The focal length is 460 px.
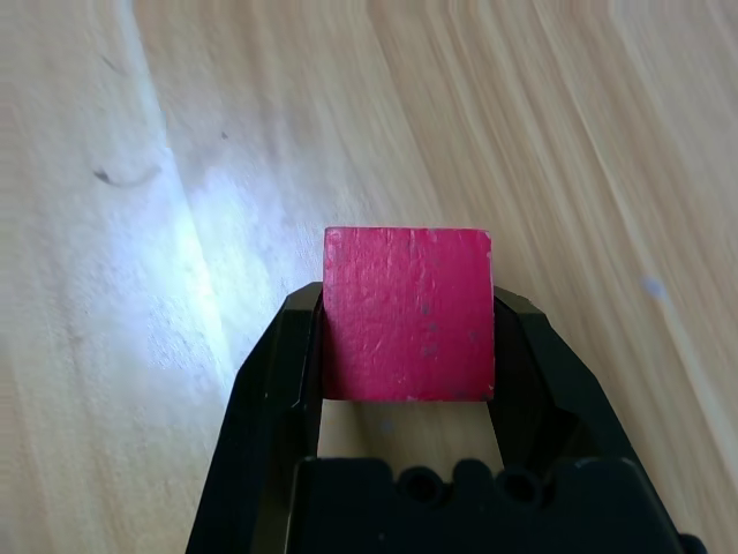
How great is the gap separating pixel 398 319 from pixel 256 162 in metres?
0.08

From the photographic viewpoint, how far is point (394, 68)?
165mm

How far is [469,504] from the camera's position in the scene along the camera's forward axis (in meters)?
0.06

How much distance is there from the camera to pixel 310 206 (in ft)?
0.51

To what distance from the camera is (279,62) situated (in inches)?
6.51

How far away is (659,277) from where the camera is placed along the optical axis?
15.0 cm

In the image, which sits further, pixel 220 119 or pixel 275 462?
pixel 220 119

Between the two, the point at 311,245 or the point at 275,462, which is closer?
the point at 275,462

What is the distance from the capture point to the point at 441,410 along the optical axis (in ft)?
0.49

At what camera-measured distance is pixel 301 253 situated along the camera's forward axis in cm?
15.4

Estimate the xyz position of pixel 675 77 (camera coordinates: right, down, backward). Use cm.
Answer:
(11.1, -7.1, -16.0)

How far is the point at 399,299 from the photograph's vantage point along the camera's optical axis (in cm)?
10.9

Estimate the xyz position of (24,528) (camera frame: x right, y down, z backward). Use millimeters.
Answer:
(-104, 77, -140)

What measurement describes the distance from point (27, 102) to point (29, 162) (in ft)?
0.07

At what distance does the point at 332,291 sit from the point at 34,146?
12.7cm

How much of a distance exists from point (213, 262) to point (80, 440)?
6.9 cm

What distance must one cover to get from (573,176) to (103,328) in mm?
165

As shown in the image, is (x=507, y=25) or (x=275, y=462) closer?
(x=275, y=462)

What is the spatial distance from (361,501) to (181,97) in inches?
6.05

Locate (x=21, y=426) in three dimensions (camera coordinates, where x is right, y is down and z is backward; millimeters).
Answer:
(-106, 47, -141)

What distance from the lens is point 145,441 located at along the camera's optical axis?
14.1 centimetres
